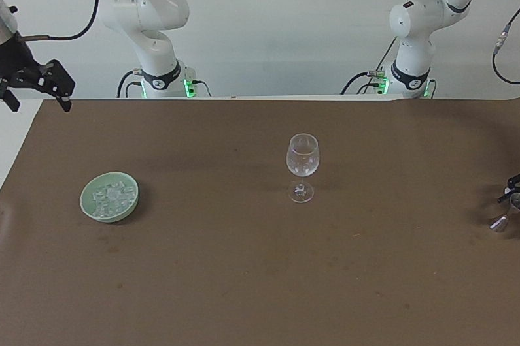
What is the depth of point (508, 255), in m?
0.95
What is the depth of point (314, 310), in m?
0.87
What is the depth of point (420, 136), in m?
1.16
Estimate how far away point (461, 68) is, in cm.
197.4
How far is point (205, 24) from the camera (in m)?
1.72
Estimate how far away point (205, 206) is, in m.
1.02
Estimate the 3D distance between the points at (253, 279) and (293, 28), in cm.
123.0
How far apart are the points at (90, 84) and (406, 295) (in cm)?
176.0
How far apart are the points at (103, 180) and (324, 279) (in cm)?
59.8
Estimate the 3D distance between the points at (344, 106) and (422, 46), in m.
0.28
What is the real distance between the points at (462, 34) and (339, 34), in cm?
56.0
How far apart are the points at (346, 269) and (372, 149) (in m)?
0.38
